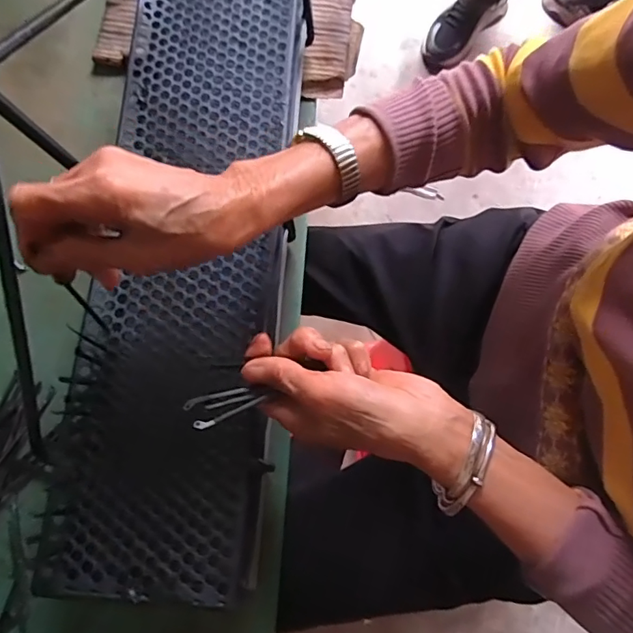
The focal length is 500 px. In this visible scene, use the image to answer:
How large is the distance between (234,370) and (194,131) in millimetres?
212

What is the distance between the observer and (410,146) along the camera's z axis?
0.347 m

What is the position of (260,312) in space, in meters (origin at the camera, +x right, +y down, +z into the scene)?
(-0.044, -0.003, 0.404)

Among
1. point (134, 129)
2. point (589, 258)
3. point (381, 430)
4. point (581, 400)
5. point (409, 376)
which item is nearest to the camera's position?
point (381, 430)

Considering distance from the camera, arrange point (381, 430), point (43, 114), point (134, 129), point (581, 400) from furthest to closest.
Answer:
point (43, 114), point (134, 129), point (581, 400), point (381, 430)

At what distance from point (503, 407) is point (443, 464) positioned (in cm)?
16.3

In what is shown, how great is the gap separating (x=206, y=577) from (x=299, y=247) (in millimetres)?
298

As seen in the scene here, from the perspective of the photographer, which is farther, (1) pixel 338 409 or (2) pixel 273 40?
(2) pixel 273 40

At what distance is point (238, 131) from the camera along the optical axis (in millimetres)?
438

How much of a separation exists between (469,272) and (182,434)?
1.145 feet

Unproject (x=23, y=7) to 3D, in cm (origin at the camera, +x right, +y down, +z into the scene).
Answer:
(-32.6, -34.5, 58.2)

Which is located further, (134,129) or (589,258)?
(134,129)

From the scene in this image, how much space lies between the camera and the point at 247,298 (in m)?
0.403

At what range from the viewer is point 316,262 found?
1.917ft

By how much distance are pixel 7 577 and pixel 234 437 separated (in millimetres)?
245

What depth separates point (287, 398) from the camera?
328mm

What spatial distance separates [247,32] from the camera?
1.502 feet

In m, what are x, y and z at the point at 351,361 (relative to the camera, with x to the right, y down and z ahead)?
(0.025, 0.031, 0.341)

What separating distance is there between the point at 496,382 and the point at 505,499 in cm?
16.4

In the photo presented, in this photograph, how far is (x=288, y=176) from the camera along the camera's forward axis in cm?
32.2

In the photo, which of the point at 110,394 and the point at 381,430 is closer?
the point at 381,430

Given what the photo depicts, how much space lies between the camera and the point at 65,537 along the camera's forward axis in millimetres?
363

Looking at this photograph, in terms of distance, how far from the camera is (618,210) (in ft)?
1.375
